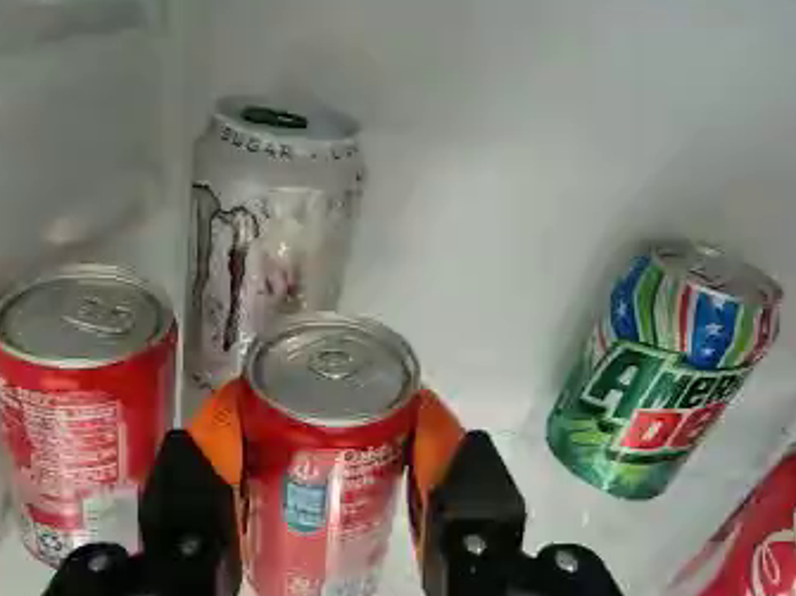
Q: Swinging the camera to the left, is the silver can at pixel (274, 233) lost from view earlier or later than the middle of the current shot?
A: later
Q: Rotate the picture so its left edge becomes the top. Is the green can at pixel (666, 364) now above or below the silver can at pixel (274, 233)?
A: below
Q: To shift a digital zoom from framing the red can at pixel (329, 485) to framing the green can at pixel (666, 364), which horizontal direction must the view pan in the image, left or right?
A: right
Q: A robot ignoring depth compares the image sizes of the red can at pixel (329, 485) and the green can at pixel (666, 364). Would it overestimate or underestimate the true size of the green can at pixel (666, 364) relative to the red can at pixel (329, 485)?
A: underestimate
Q: If a cord tied at the lens exactly reached the silver can at pixel (274, 233), would it be too short for the red can at pixel (329, 485)?
A: no
Q: Trimming the image from the top edge downward, which of the silver can at pixel (274, 233) or the green can at pixel (666, 364) stays visible longer?
A: the green can
